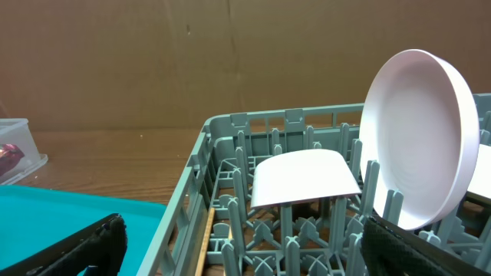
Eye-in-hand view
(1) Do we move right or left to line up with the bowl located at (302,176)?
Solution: Going by the photo, right.
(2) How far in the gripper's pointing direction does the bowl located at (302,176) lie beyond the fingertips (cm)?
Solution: Approx. 13.1 centimeters.
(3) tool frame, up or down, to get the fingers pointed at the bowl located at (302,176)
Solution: The gripper should go down.
